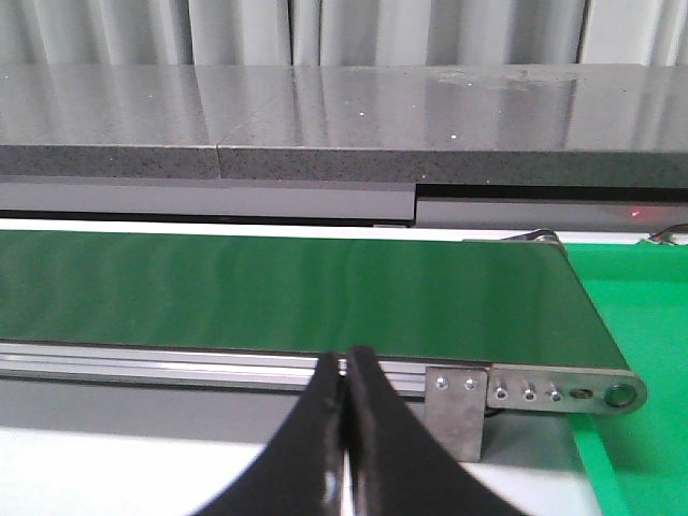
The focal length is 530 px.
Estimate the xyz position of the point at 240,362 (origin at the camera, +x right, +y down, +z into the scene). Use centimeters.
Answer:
(-5.8, 6.8, 30.6)

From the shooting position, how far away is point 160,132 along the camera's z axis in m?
0.64

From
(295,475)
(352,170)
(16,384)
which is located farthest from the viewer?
(352,170)

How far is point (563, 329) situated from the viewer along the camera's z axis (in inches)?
12.46

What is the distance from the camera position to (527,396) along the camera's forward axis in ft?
0.94

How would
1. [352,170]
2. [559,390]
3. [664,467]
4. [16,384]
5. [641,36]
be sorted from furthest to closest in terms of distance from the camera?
[641,36] > [352,170] > [16,384] > [664,467] > [559,390]

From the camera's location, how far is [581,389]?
0.28 metres

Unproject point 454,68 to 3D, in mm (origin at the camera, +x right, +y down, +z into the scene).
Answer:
(226, -353, 1059)

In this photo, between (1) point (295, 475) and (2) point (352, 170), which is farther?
(2) point (352, 170)

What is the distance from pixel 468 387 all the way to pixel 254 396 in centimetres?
15.5

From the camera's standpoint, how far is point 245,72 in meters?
1.05

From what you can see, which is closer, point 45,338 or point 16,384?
point 45,338

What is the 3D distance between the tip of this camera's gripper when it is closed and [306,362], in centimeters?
18.9

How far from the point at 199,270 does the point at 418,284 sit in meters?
0.16

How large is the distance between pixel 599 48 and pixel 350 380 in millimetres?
1180

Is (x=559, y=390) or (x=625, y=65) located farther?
(x=625, y=65)

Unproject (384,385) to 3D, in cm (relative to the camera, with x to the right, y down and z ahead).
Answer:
(0.8, 2.5, 9.5)

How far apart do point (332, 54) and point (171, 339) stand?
37.47 inches

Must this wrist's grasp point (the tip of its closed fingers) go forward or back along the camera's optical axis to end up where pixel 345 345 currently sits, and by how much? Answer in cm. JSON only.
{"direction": "forward", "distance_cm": 19.1}

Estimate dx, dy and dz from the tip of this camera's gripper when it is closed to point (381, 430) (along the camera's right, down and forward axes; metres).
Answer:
(0.003, -0.004, -0.036)

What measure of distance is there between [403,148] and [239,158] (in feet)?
0.59

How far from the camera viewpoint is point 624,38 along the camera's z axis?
1052 millimetres

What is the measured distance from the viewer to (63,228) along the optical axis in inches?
24.63

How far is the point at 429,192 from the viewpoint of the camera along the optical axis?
0.60 m

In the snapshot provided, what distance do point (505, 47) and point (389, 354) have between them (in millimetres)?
986

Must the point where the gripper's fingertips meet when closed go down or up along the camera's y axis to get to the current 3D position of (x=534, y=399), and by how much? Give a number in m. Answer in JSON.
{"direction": "down", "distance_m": 0.050}

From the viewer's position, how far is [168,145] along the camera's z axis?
0.59m
